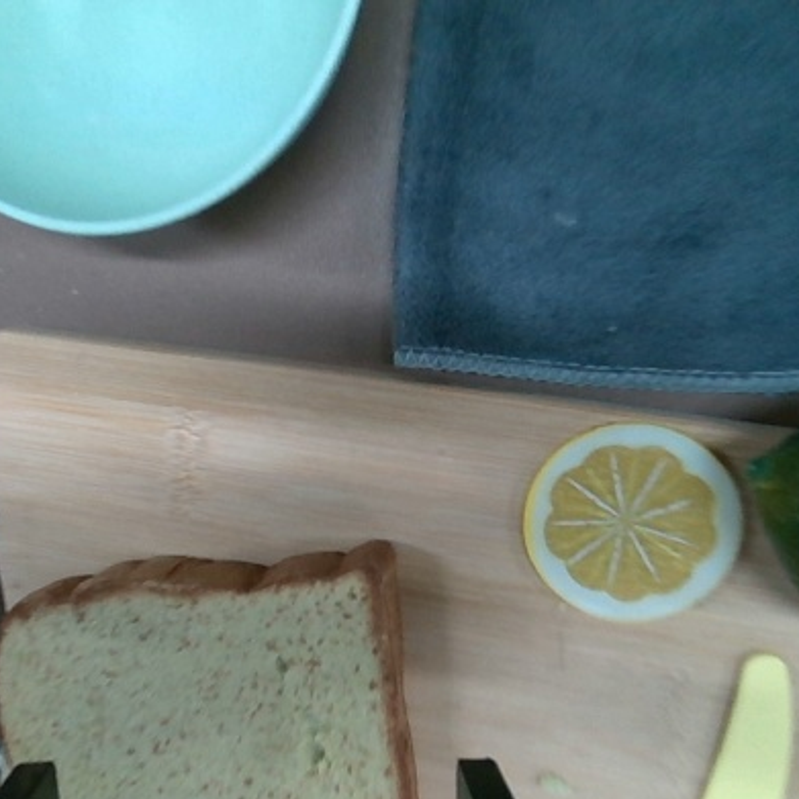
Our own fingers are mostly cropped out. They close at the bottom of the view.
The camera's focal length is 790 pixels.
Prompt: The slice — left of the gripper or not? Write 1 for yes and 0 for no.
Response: 1

